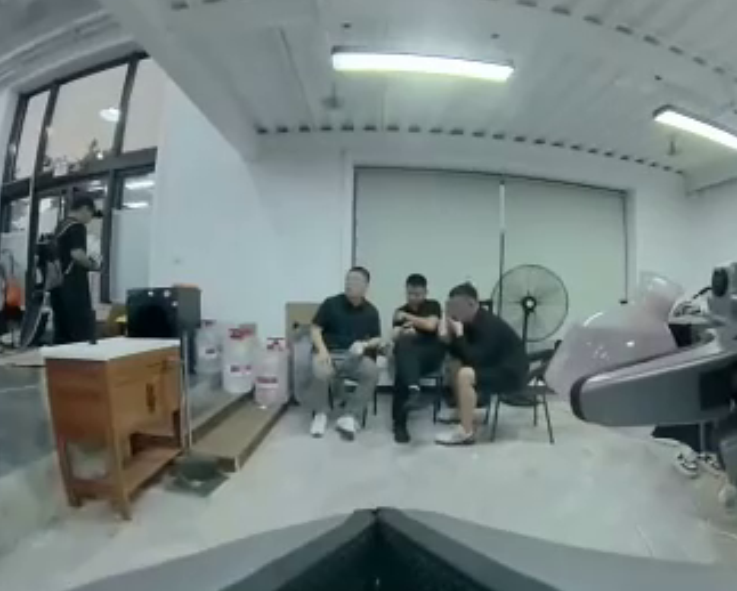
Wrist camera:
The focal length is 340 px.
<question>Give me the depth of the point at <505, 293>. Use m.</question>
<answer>3.47 m.</answer>
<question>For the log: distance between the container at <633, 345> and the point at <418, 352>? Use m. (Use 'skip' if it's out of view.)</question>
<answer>2.50 m.</answer>
